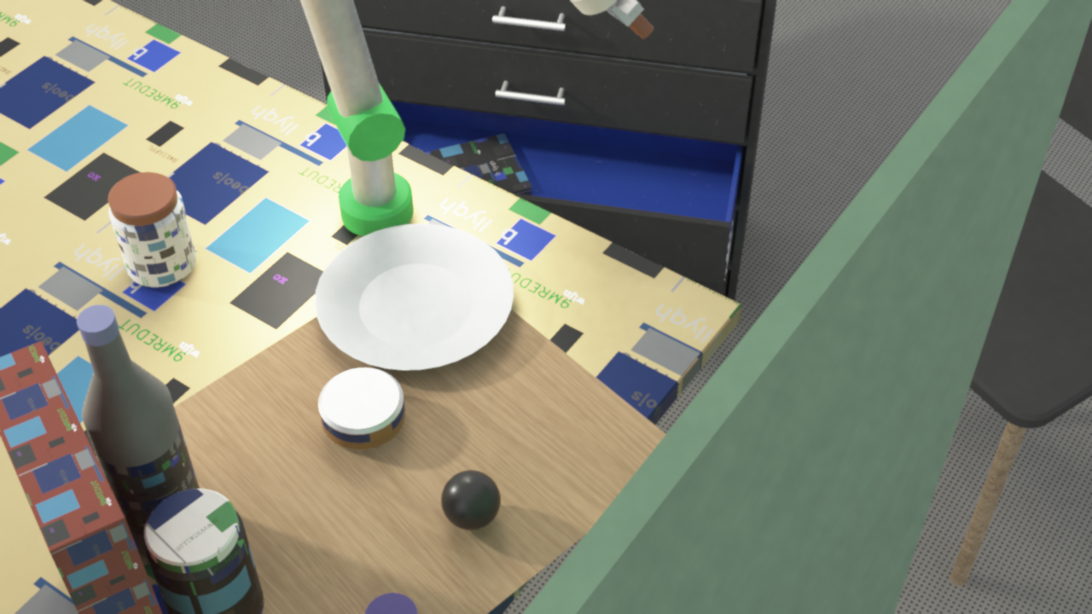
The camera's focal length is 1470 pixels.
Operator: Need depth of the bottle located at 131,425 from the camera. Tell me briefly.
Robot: Maybe 1.24m.
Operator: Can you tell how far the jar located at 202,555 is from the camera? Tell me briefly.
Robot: I'd estimate 1.22m.
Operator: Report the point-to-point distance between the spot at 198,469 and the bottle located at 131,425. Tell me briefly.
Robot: Straight line: 0.22m.
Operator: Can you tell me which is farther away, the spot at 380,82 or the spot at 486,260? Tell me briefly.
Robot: The spot at 380,82, by depth.
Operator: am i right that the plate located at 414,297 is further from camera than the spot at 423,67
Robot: no
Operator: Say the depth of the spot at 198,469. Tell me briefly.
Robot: 1.45m from the camera.
